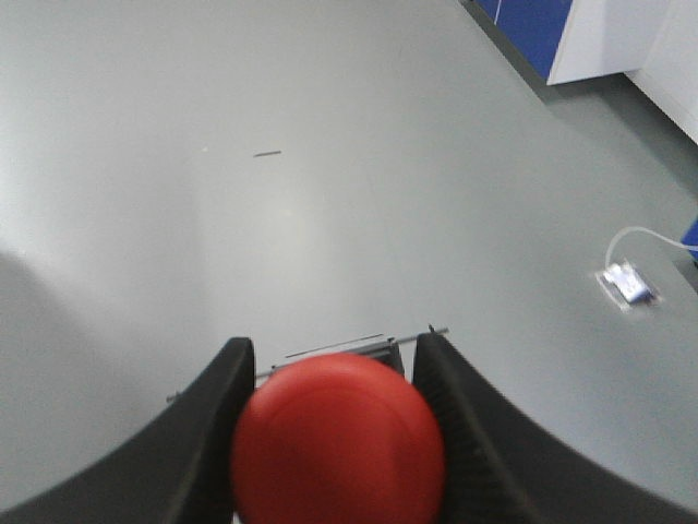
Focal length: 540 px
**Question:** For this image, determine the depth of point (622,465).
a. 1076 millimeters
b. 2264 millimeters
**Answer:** a.

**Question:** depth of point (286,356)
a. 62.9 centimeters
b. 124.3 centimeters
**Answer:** b.

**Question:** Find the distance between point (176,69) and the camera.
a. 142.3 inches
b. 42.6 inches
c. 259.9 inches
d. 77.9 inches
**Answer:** d.

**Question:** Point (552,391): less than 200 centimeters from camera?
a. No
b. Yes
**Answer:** b.

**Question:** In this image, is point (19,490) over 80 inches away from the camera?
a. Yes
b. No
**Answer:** b.

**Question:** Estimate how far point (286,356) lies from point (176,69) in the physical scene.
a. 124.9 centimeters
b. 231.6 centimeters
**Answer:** a.

